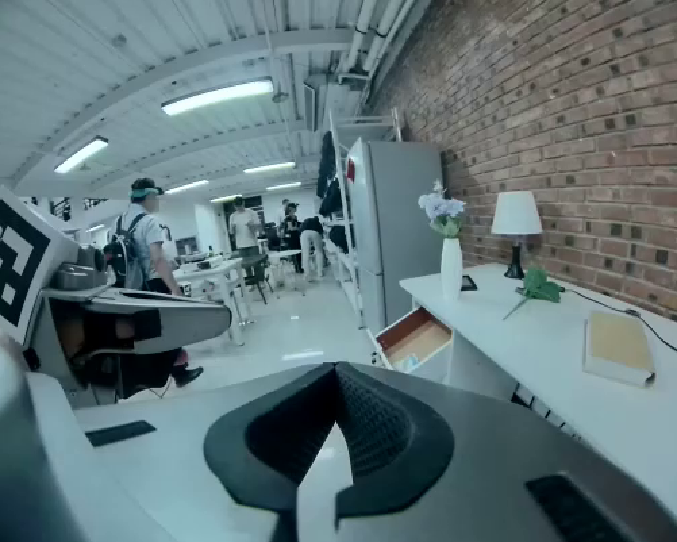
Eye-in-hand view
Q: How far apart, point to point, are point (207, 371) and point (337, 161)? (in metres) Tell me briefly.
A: The direct distance between point (207, 371) and point (337, 161) works out to 2.15 m.
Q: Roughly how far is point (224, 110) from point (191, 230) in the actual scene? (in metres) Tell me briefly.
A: As the crow flies, point (224, 110) to point (191, 230) is 2.81 m.
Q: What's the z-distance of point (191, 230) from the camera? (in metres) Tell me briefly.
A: Along the camera's viewing axis, point (191, 230) is 4.05 m out.
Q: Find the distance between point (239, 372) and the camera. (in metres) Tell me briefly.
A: Point (239, 372) sits 1.53 m from the camera.
